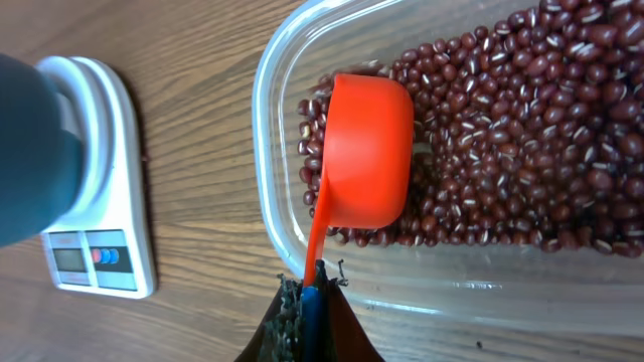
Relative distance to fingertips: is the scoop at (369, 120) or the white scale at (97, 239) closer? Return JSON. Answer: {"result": "scoop"}
